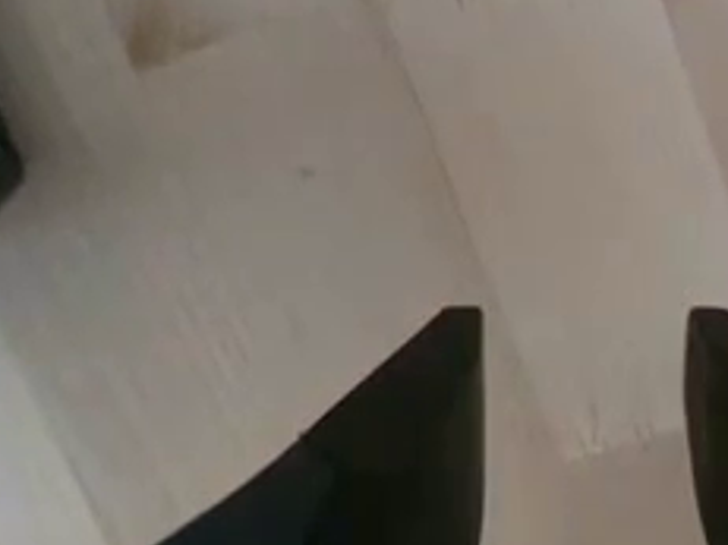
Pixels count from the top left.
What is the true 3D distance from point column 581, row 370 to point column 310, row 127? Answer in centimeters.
6.6cm
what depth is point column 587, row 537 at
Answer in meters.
0.194m
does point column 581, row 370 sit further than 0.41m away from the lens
no
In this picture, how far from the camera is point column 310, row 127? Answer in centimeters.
18.5cm
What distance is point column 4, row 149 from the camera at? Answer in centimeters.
19.0cm
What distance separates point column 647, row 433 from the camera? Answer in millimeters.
186mm
